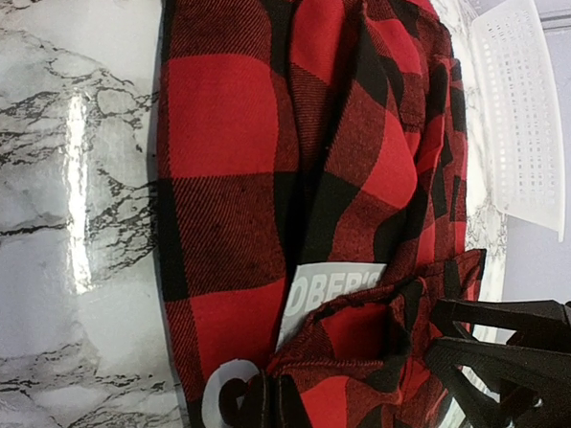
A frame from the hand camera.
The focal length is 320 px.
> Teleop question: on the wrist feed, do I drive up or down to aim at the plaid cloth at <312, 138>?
up
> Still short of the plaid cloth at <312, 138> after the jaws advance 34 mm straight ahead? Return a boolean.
True
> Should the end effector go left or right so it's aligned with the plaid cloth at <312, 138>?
right
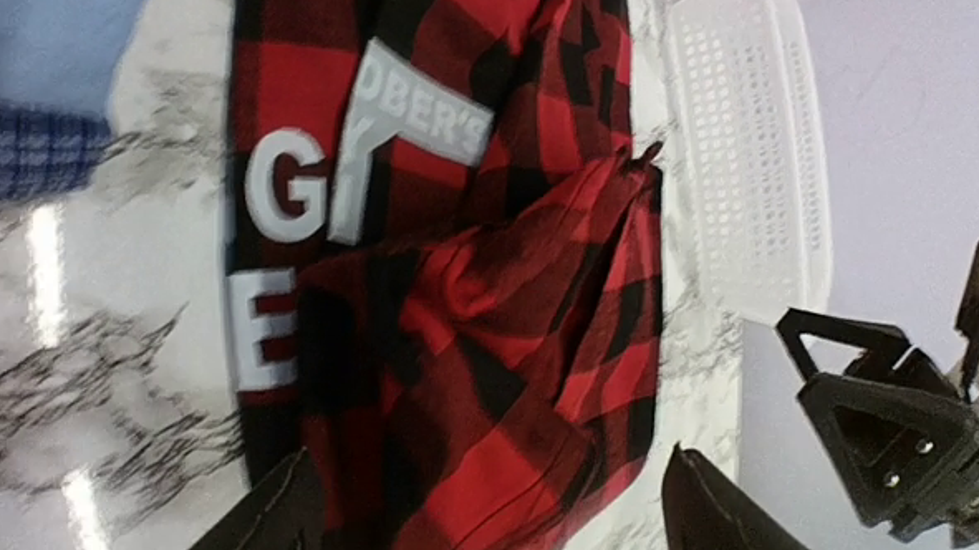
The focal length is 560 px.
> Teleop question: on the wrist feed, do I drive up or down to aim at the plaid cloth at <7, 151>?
up
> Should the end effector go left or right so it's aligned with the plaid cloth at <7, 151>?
left
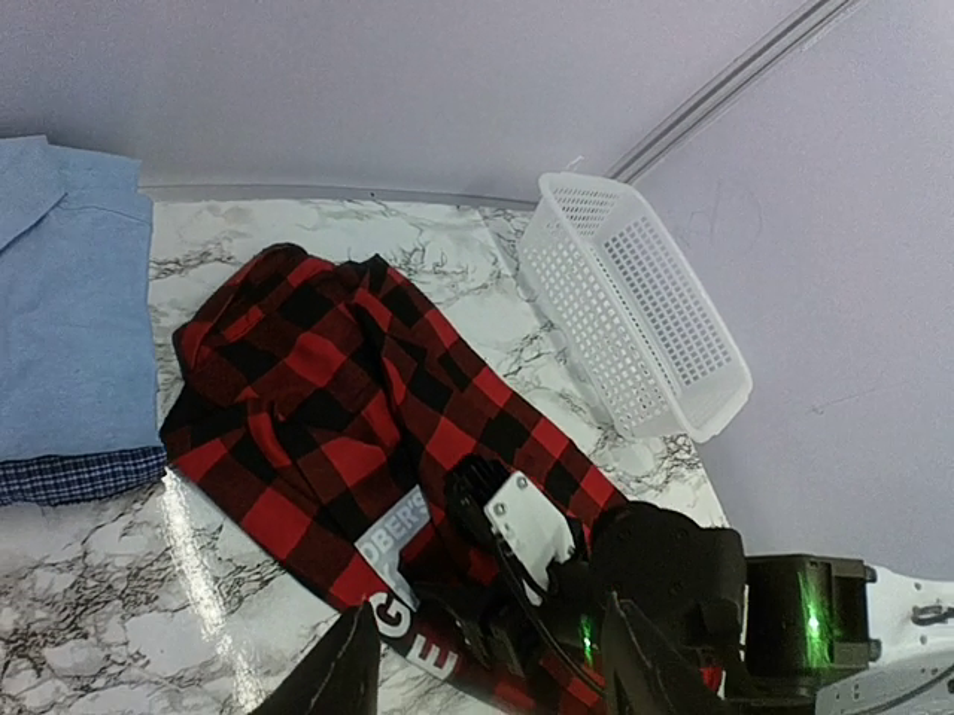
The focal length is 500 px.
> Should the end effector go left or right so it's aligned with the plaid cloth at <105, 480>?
left
